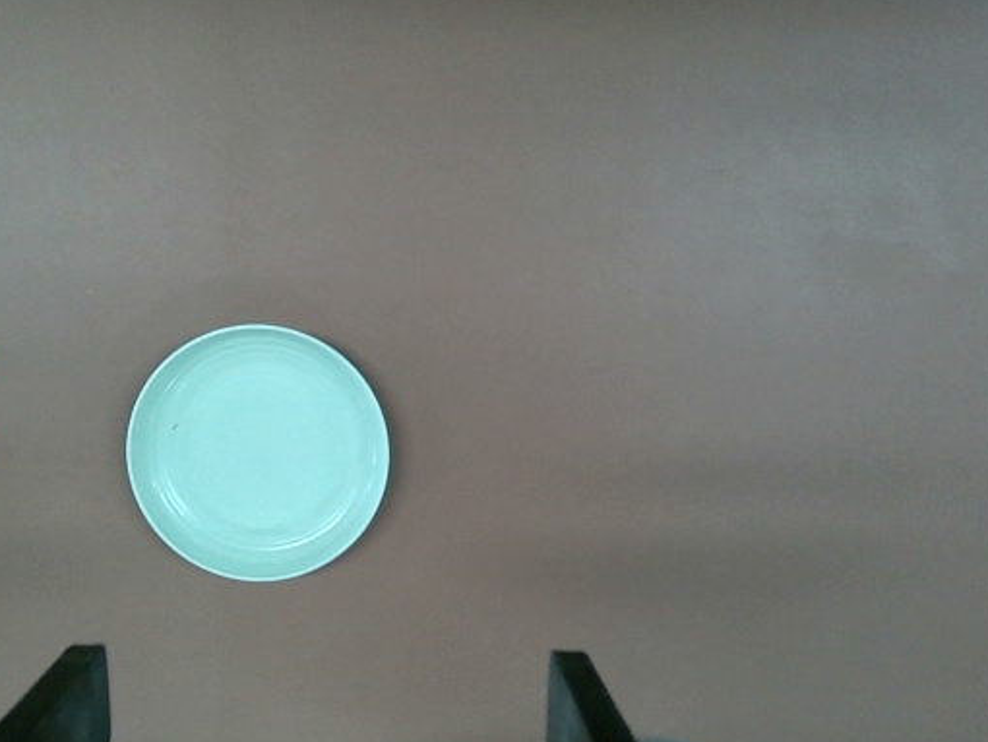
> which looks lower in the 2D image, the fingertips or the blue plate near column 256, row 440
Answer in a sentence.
In the 2D image, the fingertips appear lower than the blue plate near column 256, row 440.
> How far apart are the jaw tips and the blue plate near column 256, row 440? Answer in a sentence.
The Euclidean distance from the gripper fingertips to the blue plate near column 256, row 440 is 43.2 centimeters.
